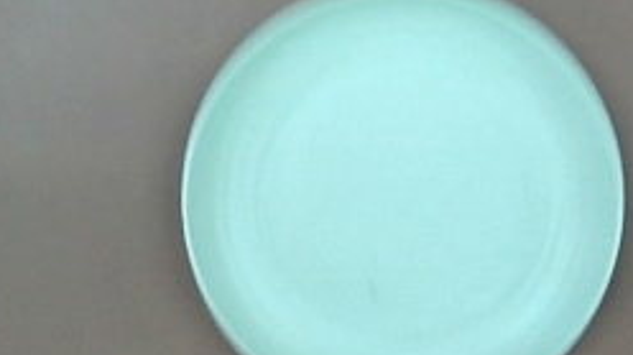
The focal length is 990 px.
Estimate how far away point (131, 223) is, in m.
0.529
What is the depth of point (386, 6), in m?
0.493
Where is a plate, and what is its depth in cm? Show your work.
Location: (404, 174)
Endpoints: (182, 201), (624, 201)
Apparent size = 624 - 182 = 442 px
Real size ≈ 22.4 cm
Distance = focal length · real size / apparent size = 990 · 22.4 / 442 = 50.2 cm
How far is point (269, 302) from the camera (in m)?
0.522
